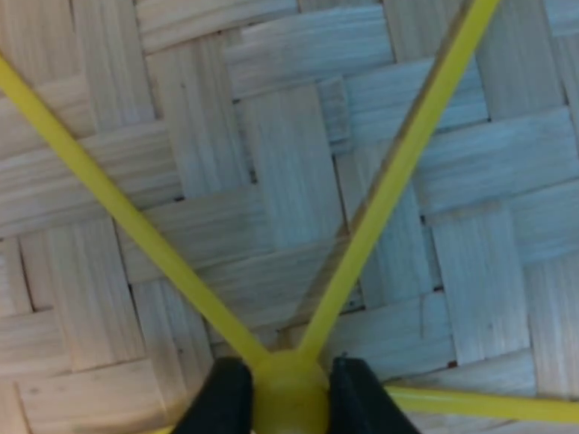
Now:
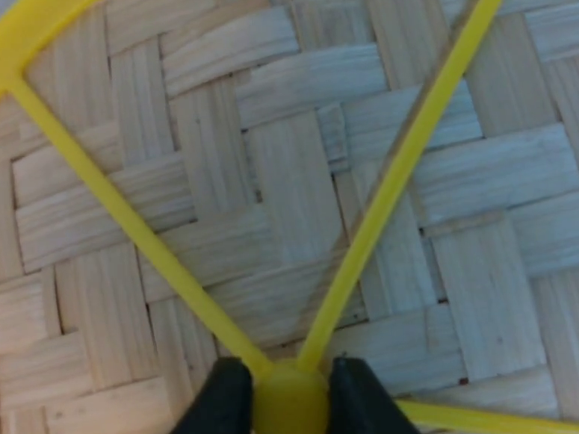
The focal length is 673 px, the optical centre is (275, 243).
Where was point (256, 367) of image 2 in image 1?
moved
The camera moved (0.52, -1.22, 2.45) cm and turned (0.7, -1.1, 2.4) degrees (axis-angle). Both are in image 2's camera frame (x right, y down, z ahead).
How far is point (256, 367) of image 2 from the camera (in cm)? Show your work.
Match in image 1: it moved, so can't triangulate
Depth ≈ 12.1 cm
